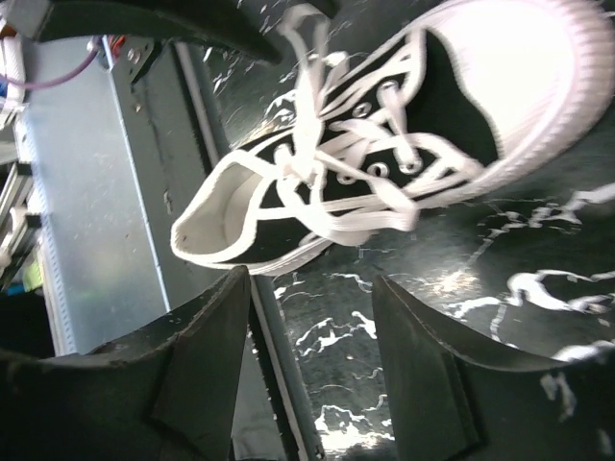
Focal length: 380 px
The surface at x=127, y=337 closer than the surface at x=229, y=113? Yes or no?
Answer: Yes
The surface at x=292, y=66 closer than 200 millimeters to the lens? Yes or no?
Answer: No
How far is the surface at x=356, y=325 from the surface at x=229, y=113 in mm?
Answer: 209
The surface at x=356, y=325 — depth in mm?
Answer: 258
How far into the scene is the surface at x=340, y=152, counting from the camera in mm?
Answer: 182
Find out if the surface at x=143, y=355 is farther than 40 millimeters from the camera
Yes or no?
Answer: Yes
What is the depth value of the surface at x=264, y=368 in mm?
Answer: 325
